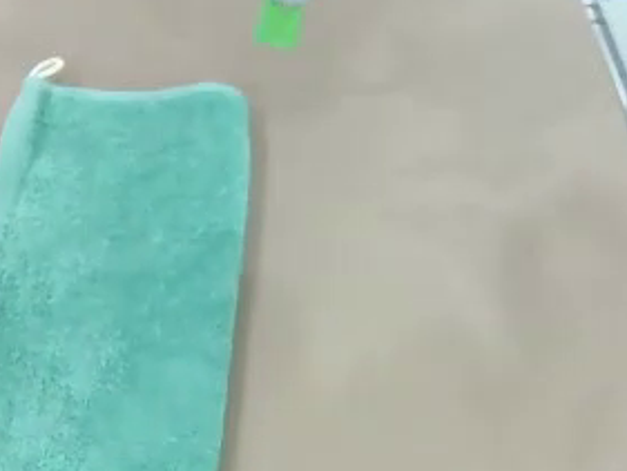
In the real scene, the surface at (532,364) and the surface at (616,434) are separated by 7.0 cm, point to point.
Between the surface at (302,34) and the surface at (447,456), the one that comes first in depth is the surface at (447,456).
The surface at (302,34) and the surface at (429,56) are 10.3 cm apart.
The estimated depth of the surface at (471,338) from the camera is 49.9 cm.
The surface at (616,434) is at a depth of 47.3 cm.
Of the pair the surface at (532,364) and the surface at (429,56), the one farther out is the surface at (429,56).
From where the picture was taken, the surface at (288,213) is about 53.5 cm away.
